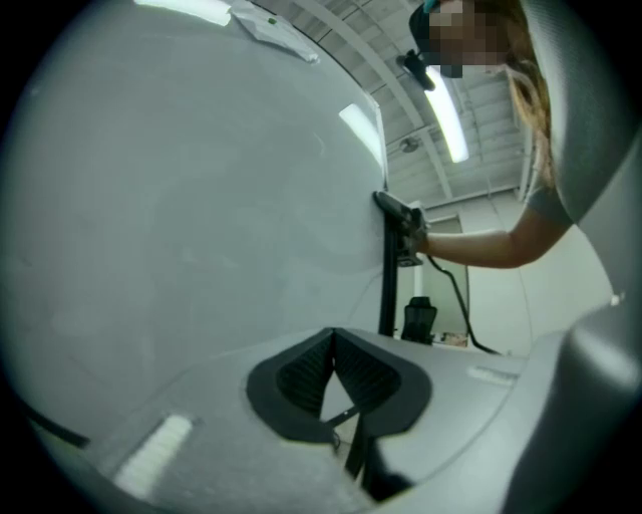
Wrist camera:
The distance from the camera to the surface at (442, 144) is 4.1 ft.
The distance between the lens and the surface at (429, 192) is 6.7 ft.
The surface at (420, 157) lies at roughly 5.0 ft from the camera.
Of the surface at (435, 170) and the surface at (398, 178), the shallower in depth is the surface at (435, 170).
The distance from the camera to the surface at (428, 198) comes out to 7.1 ft.
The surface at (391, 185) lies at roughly 7.0 ft from the camera.
